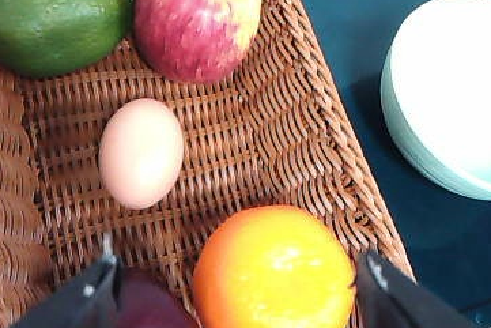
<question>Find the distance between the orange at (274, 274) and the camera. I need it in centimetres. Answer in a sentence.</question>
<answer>The distance between the lens and the orange at (274, 274) is 28.3 centimetres.</answer>
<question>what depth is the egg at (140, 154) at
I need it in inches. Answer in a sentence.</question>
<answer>In this image, the depth of the egg at (140, 154) is roughly 12.3 inches.</answer>
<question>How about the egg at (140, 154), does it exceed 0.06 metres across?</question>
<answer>Nope</answer>
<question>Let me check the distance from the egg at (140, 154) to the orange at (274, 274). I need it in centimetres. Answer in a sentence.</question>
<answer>Between the egg at (140, 154) and the orange at (274, 274), the distance is 9.0 centimetres.</answer>
